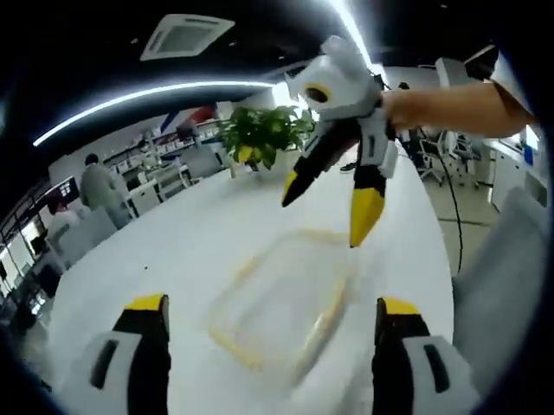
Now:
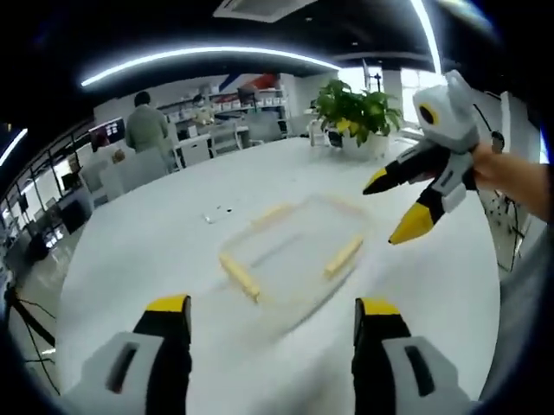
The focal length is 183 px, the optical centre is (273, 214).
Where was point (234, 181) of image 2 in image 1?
[157, 235]
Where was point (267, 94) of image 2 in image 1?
[206, 127]
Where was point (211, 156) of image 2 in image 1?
[161, 201]
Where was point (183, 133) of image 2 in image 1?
[134, 181]
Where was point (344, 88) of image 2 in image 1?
[249, 113]
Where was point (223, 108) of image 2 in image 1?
[168, 149]
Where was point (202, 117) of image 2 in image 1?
[147, 162]
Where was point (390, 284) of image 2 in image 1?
[262, 324]
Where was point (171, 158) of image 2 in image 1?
[124, 210]
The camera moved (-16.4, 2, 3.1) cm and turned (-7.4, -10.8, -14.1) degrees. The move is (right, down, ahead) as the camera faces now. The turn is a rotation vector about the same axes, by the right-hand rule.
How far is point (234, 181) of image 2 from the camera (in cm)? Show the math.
Same point in image 1: (157, 235)
Lens distortion: too large to triangulate
Estimated depth ≈ 57.2 cm
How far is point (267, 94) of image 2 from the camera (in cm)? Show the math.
Same point in image 1: (206, 127)
Lens distortion: too large to triangulate
Estimated depth ≈ 560.0 cm
